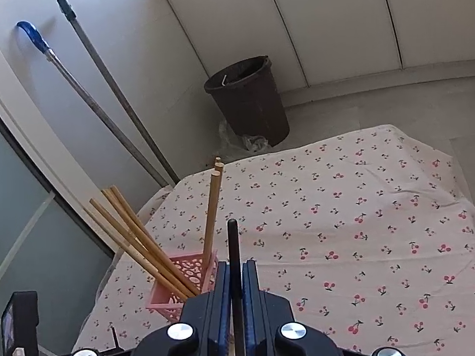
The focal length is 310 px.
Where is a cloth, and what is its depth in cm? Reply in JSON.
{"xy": [359, 225], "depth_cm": 39.0}
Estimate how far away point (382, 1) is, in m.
0.836
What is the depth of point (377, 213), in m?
0.390
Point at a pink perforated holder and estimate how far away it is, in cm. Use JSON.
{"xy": [163, 300], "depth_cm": 34.0}
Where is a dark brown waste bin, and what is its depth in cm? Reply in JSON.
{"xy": [243, 89], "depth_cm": 97.2}
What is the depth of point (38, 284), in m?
0.450
